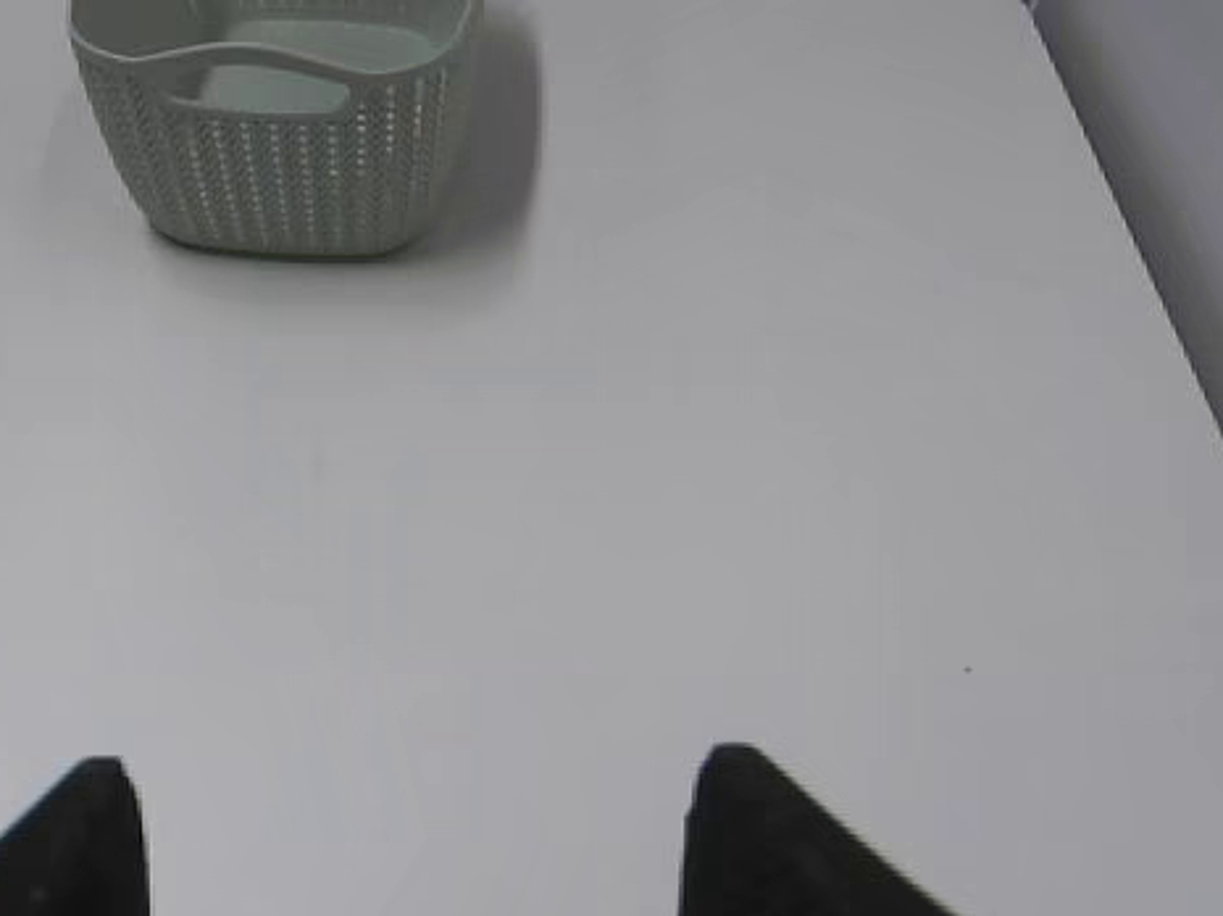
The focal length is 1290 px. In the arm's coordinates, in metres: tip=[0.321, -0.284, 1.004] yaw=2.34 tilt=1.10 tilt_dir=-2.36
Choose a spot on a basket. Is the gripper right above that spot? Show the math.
Basket: at (274, 161)
Going straight down, the gripper lands: below the image
Error right in the image ≈ -0.051 m
Error up in the image ≈ 0.367 m
Image right, in the arm's axes = (cos(yaw), sin(yaw)) = (cos(2.34), sin(2.34)) = (-0.696, 0.718)
Image up, in the arm's axes = (-sin(yaw), cos(yaw)) = (-0.718, -0.696)
Move = error right × image right + error up × image up = -0.051 × (-0.696, 0.718) + 0.367 × (-0.718, -0.696) = (-0.228, -0.292) m
New position = tip + move = (0.321, -0.284) + (-0.228, -0.292) = (0.093, -0.576) m
Distance to move = √((-0.228)² + (-0.292)²) = 0.370 m
Lined up (within 0.02 m)? 0.370 ≥ 0.02, so no
